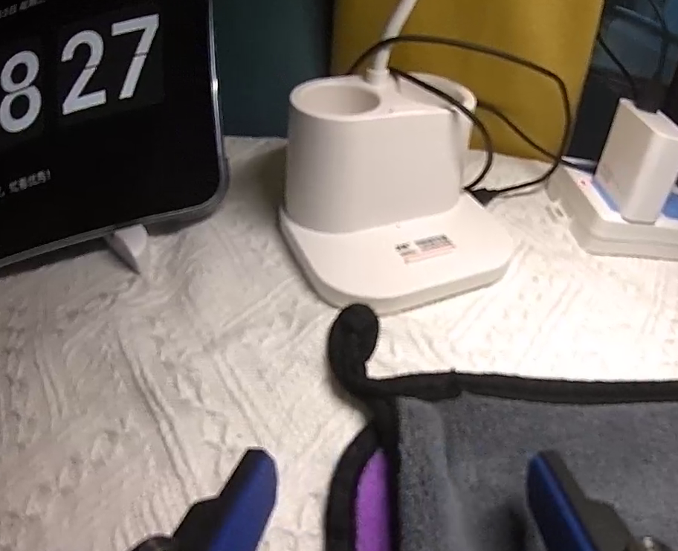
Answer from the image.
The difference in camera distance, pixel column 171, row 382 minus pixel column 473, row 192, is -9 centimeters.
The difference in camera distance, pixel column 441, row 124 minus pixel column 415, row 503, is 8 centimeters.
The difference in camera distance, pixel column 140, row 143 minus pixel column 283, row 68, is -6 centimeters.
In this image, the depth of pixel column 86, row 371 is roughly 17 centimeters.
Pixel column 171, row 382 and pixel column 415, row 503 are 10 centimeters apart.
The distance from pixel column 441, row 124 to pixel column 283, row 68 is 13 centimeters.
